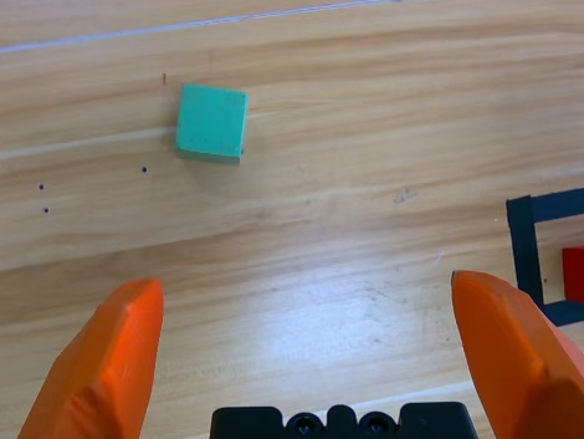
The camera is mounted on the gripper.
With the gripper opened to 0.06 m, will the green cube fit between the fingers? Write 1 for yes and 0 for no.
1
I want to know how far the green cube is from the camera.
roughly 0.297 m
